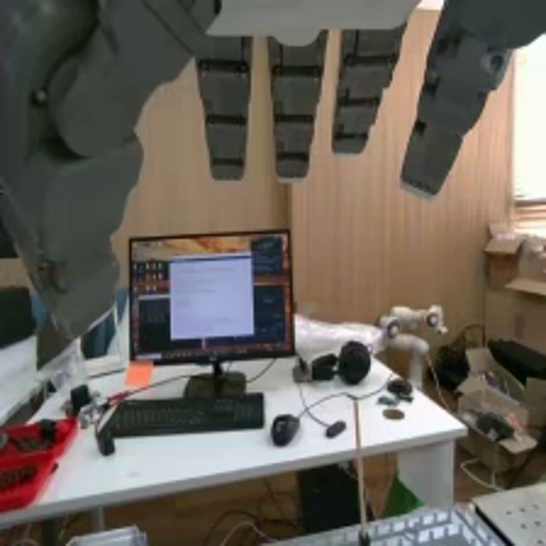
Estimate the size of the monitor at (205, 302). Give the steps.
Physical span ≈ 52.6 cm
Edge pixels: (131, 305), (292, 300)
Span in the image = sqrt((292 - 131)^2 + (305 - 300)^2) = 161 px
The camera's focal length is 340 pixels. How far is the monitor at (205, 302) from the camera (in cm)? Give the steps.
Distance = focal length * physical span / span in the image = 340 * 52.6 / 161 = 111.1 cm
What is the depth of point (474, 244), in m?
3.083
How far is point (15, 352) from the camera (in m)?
1.124
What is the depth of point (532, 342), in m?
2.634
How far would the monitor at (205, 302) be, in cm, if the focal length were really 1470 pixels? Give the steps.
Distance = focal length * physical span / span in the image = 1470 * 52.6 / 161 = 480.3 cm
